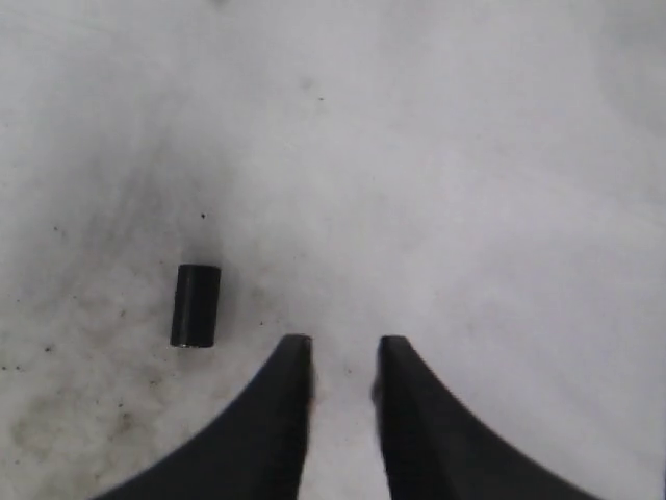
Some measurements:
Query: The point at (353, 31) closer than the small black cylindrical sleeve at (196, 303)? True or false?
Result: false
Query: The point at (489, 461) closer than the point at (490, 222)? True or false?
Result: true
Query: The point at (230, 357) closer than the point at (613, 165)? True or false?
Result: true
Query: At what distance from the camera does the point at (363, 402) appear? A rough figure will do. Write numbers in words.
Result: twenty-three centimetres
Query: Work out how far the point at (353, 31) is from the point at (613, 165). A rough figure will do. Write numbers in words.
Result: sixteen centimetres
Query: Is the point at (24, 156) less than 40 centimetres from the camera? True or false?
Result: true
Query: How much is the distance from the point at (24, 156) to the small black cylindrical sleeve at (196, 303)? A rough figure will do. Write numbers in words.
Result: ten centimetres
